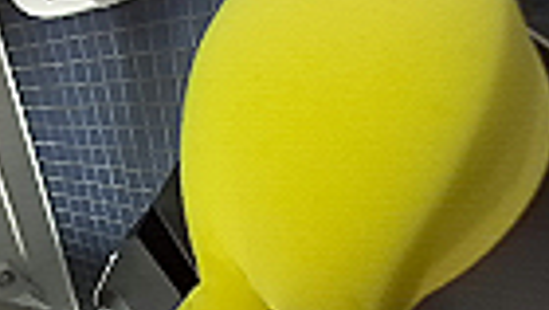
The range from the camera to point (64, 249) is 104.5 cm.
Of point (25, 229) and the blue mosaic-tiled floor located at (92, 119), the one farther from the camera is point (25, 229).
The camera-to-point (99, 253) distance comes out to 96.2 cm.
